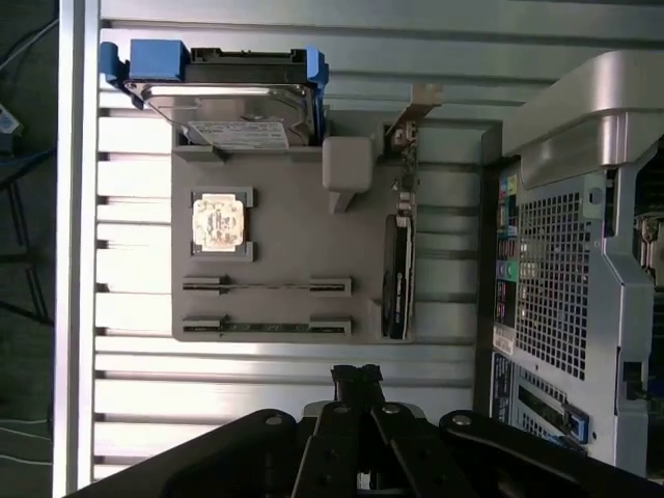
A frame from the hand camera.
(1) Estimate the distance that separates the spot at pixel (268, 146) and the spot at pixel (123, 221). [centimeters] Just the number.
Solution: 15.7
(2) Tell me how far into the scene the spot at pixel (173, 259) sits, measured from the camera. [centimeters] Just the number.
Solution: 36.3
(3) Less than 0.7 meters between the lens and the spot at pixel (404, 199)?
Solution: Yes.
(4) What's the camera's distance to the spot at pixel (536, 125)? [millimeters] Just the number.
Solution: 265
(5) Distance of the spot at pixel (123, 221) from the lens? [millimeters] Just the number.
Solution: 373
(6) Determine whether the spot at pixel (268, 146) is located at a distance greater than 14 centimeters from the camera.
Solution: Yes.
